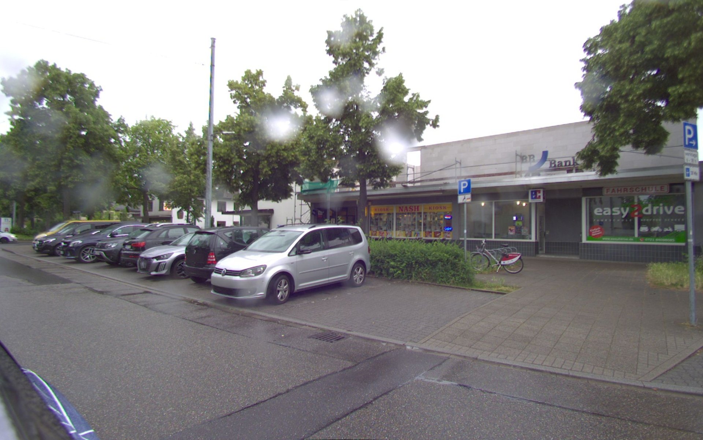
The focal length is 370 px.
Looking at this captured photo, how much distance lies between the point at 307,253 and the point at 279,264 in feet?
2.32

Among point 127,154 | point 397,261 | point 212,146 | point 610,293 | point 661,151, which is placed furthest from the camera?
point 127,154

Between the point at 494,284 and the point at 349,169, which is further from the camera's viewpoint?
the point at 349,169

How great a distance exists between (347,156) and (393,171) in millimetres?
2872

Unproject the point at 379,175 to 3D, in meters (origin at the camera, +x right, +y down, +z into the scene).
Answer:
(1.46, -1.83, 15.87)

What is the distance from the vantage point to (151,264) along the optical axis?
425 inches

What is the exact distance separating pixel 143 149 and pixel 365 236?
33722 millimetres

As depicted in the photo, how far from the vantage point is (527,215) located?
21.9m

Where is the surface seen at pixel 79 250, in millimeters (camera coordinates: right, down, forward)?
(-11347, 1311, 15546)

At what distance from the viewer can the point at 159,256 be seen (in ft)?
35.6

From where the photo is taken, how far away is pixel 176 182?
110 feet

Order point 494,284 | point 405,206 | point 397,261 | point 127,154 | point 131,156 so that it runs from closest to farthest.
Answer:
point 494,284
point 397,261
point 405,206
point 127,154
point 131,156

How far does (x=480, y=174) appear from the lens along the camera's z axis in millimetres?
19857

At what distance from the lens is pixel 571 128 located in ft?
56.3

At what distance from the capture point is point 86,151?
2786 cm

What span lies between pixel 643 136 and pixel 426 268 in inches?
273

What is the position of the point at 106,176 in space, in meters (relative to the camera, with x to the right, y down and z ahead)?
(-20.16, -3.47, 30.76)

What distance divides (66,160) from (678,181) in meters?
36.1

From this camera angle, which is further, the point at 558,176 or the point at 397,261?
the point at 558,176

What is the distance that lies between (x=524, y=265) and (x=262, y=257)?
11.6 metres

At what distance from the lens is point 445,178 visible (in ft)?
66.4

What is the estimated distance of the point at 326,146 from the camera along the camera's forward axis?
15.6 metres

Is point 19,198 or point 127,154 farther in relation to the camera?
point 19,198
